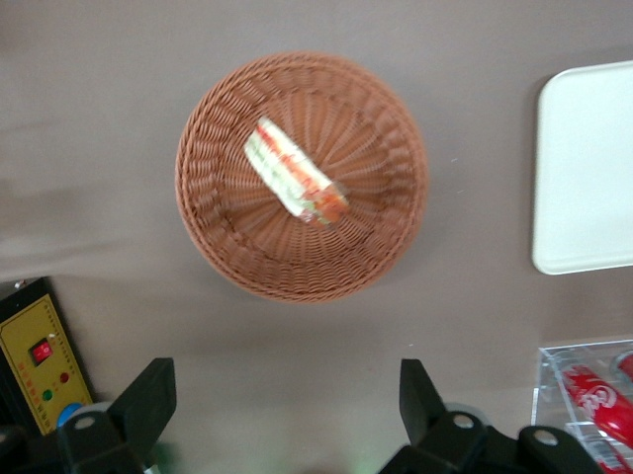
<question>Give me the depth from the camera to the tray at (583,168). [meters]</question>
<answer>Approximately 0.496 m</answer>
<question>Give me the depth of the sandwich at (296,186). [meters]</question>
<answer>Approximately 0.387 m</answer>
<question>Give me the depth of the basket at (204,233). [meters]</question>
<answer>Approximately 0.471 m</answer>
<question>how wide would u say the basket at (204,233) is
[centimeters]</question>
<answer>Approximately 29.1 cm</answer>
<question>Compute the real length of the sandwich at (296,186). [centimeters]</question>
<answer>Approximately 14.6 cm</answer>
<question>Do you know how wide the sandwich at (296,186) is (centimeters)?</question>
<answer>Approximately 5.2 cm</answer>
